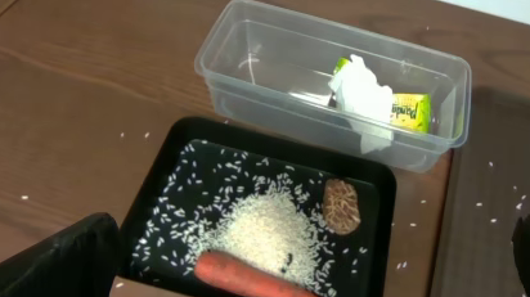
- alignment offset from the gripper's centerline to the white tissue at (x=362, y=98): right 2.1 inches and down 7.0 inches
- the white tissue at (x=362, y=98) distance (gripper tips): 17.6 inches
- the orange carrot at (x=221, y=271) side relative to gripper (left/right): left
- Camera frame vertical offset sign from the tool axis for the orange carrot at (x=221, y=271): down
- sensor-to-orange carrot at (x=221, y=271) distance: 16.1 inches
